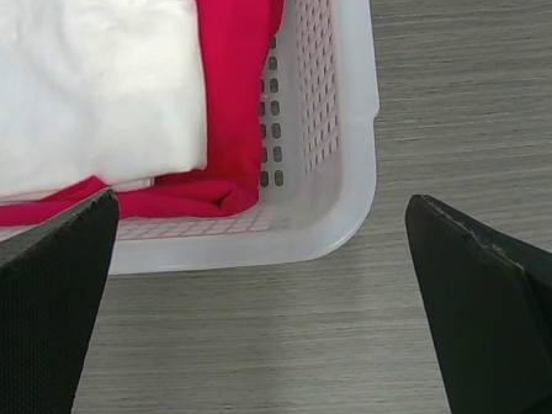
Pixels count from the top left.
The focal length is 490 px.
Would the white cloth @ (42, 5) be left of centre in a horizontally flipped copy of this image?
no
After spinning the image half a turn, is the white cloth @ (42, 5) on the right-hand side?
yes
